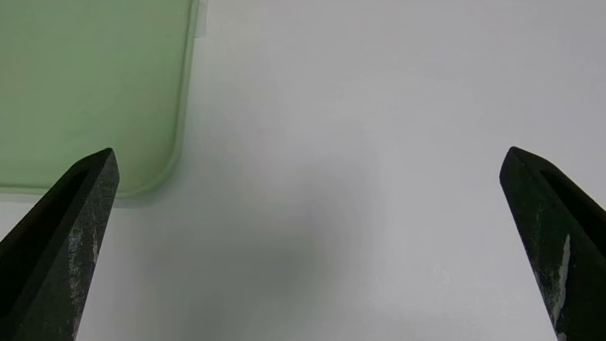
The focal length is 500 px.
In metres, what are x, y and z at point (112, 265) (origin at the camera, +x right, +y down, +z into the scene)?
(-0.109, 0.054, 0.277)

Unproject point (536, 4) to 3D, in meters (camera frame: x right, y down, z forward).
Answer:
(0.142, -0.101, 0.320)

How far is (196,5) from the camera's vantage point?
0.32 m

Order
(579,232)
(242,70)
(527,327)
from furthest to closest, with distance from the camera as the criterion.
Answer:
1. (242,70)
2. (527,327)
3. (579,232)

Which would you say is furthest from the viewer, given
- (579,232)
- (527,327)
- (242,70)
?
(242,70)

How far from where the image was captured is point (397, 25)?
31.7 centimetres

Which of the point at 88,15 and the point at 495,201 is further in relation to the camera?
the point at 88,15

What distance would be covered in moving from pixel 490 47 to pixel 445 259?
0.431 feet

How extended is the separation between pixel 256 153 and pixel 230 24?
3.48 inches

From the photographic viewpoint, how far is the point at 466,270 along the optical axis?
0.904ft

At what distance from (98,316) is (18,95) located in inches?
5.88

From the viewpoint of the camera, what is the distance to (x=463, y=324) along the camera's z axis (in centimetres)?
26.7

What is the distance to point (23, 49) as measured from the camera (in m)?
0.32

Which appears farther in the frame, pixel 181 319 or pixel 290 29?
pixel 290 29

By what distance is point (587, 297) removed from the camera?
0.09 meters

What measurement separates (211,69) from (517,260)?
20.7 cm

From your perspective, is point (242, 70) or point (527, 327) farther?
point (242, 70)

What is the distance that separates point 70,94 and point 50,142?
1.32 inches

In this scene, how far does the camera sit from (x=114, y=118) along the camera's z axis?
11.83 inches

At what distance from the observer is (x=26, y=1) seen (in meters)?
0.32

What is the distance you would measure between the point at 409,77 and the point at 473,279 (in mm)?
122

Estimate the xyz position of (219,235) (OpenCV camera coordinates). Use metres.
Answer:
(-0.048, 0.037, 0.282)

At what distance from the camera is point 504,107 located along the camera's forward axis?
0.989ft
